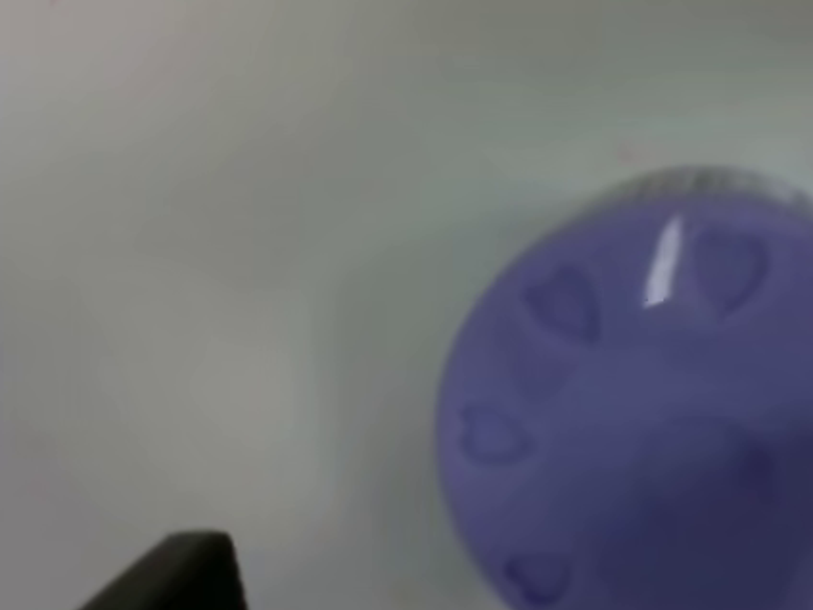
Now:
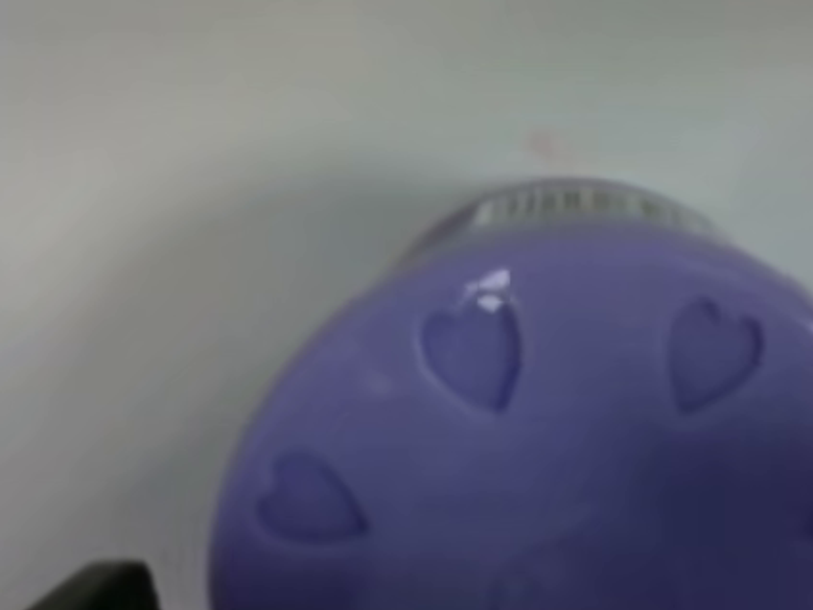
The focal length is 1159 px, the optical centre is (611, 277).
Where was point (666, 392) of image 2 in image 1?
[707, 303]
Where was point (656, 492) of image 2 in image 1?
[722, 376]
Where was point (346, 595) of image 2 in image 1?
[533, 496]
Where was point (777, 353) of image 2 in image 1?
[779, 255]
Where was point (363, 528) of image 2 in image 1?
[530, 447]
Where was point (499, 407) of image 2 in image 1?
[591, 341]
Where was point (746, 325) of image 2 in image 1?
[750, 240]
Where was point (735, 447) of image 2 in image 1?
[769, 331]
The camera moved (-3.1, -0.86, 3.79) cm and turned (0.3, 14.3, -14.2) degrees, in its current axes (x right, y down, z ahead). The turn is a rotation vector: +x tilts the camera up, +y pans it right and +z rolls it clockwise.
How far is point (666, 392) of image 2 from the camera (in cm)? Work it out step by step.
In image 1: (707, 303)
Lens distortion: small
With the camera's turn undone = (707, 303) rotated by (-0.3, -14.3, 14.2) degrees = (408, 296)
Parallax in x = 408 - 666 = -258 px
Pixels from centre = 408 - 611 = -203 px
Depth = (focal length * move right - pixels from centre * move ahead) / parallax = (1159 * (-3.1) - (-203) * 3.79) / (-258) = (-3592.9 - (-769.37)) / (-258) = -2823.53 / (-258) = 10.9 cm
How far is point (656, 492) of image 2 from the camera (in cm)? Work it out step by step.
In image 1: (722, 376)
Lens distortion: small
With the camera's turn undone = (722, 376) rotated by (-0.3, -14.3, 14.2) degrees = (405, 371)
Parallax in x = 405 - 656 = -251 px
Pixels from centre = 405 - 611 = -206 px
Depth = (focal length * move right - pixels from centre * move ahead) / parallax = (1159 * (-3.1) - (-206) * 3.79) / (-251) = (-3592.9 - (-780.74)) / (-251) = -2812.16 / (-251) = 11.2 cm
